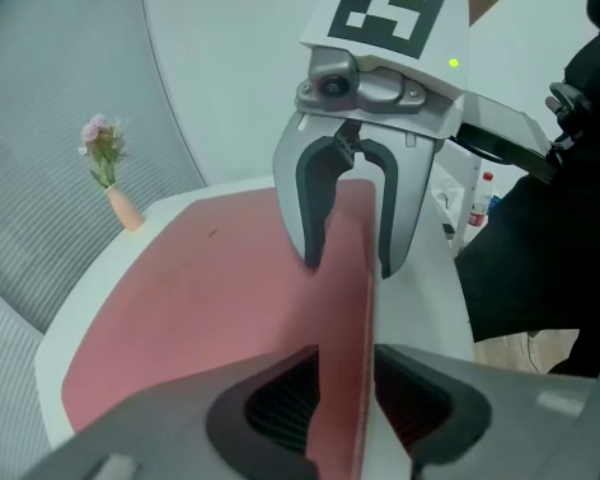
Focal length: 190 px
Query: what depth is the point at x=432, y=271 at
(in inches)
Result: 5.5
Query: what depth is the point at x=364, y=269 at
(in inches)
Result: 6.3
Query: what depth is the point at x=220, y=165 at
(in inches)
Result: 41.0
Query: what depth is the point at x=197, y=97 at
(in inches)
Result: 32.5
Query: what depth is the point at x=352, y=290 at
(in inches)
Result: 5.9
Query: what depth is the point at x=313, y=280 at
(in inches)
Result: 6.6
